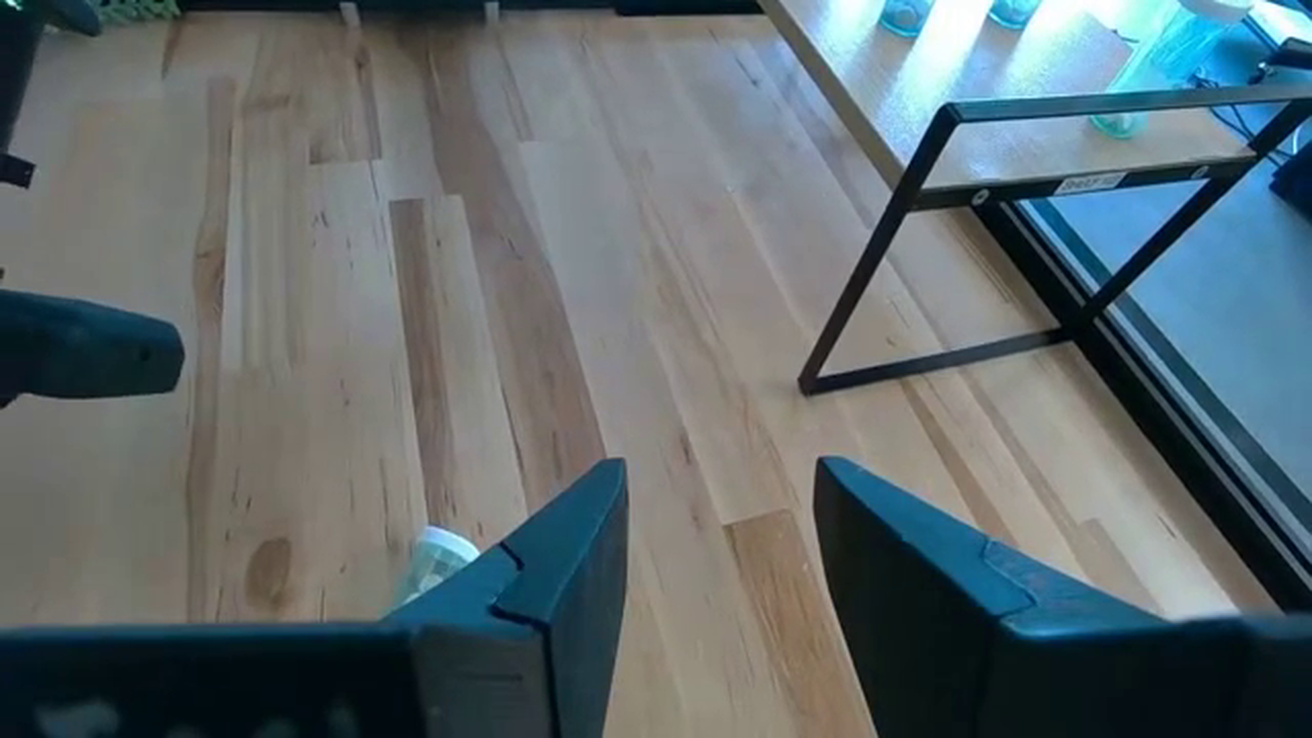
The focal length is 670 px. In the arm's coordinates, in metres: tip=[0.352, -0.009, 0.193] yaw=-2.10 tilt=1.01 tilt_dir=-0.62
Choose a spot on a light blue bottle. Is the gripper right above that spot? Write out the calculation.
Light blue bottle: pixel (1169, 58)
Where the gripper would land: (629, 710)
Offset right in the picture ≈ 0.203 m
Offset up in the picture ≈ 0.218 m
Picture right, in the arm's axes = (cos(yaw), sin(yaw)) = (cos(-2.10), sin(-2.10)) = (-0.505, -0.863)
Picture up, in the arm's axes = (-sin(yaw), cos(yaw)) = (0.863, -0.505)
Move = offset right × picture right + offset up × picture up = 0.203 × (-0.505, -0.863) + 0.218 × (0.863, -0.505) = (0.086, -0.285) m
New position = tip + move = (0.352, -0.009) + (0.086, -0.285) = (0.438, -0.294) m
Distance to move = √(0.086² + (-0.285)²) = 0.298 m
Lined up (within 0.02 m)? 0.298 ≥ 0.02, so no
